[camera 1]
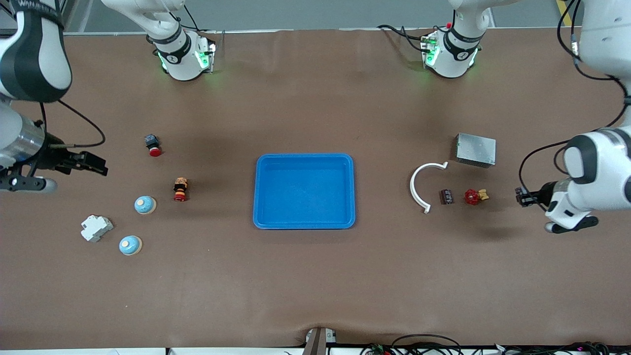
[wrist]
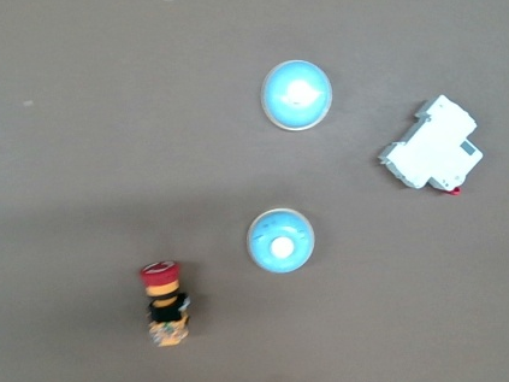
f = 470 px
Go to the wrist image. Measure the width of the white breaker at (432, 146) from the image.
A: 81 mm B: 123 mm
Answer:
A
